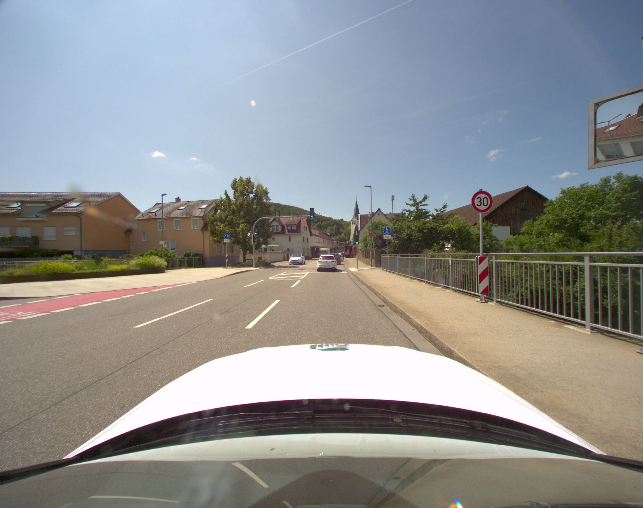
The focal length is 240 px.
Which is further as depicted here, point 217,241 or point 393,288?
point 217,241

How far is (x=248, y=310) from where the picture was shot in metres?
6.59

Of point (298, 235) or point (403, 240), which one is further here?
point (298, 235)

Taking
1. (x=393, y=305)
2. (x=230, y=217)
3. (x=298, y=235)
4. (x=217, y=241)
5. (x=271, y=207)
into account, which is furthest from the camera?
(x=298, y=235)

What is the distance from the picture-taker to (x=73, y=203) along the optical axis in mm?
29950

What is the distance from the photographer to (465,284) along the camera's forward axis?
7.47 meters

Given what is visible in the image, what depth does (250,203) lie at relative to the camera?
27.9 metres

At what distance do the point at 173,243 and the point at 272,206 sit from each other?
15.0m

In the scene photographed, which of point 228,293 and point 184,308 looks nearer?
point 184,308

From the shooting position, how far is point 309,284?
12237 millimetres

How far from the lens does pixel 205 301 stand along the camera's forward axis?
25.9ft

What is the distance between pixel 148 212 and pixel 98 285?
29.3 m

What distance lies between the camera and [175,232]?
106ft

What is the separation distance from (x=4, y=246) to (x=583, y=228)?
56.5 m

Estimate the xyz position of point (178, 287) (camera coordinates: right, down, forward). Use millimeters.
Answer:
(-6734, 1583, 11000)

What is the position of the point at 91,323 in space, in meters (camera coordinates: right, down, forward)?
(-5.24, 1.56, 5.37)

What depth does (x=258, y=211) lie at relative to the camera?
94.3 ft

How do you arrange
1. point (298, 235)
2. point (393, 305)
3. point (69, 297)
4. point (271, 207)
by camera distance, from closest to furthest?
point (393, 305) → point (69, 297) → point (271, 207) → point (298, 235)

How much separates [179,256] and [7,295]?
73.6 ft

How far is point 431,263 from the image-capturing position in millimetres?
10195

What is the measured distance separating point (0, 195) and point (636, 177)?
213 ft

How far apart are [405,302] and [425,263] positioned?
4860 mm

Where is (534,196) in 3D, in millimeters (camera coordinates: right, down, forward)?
(27568, -7342, 31730)
